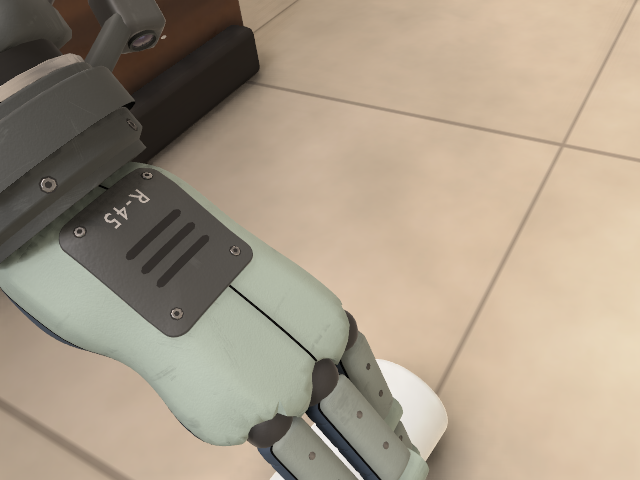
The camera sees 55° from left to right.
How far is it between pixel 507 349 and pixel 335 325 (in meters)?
0.286

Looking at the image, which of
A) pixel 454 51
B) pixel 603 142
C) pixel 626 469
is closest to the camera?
pixel 626 469

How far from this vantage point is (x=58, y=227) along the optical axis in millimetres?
152

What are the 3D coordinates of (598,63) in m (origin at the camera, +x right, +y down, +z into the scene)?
(0.313, -0.199, 0.690)

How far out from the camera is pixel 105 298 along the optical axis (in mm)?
151

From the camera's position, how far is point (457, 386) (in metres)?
0.404

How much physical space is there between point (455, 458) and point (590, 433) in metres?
0.083

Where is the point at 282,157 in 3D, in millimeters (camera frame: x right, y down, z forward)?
(-38, -84, 622)

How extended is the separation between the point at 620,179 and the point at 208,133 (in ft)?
1.357

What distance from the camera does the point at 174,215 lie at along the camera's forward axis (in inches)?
6.37

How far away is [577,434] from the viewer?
1.217 ft

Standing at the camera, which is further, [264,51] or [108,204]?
[264,51]

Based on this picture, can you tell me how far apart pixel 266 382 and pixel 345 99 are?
0.575 meters

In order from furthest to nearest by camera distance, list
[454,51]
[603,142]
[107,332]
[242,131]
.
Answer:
1. [454,51]
2. [242,131]
3. [603,142]
4. [107,332]

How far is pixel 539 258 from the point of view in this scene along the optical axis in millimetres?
481

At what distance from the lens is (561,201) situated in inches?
20.73

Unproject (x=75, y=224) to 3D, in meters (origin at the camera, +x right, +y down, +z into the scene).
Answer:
(-0.060, -0.004, 0.151)

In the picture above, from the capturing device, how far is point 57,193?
0.143 m

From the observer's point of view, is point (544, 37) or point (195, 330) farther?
point (544, 37)

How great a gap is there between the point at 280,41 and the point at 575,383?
0.600 metres

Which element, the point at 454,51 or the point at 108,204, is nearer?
the point at 108,204

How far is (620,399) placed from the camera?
385 mm

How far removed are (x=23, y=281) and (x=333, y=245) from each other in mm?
375
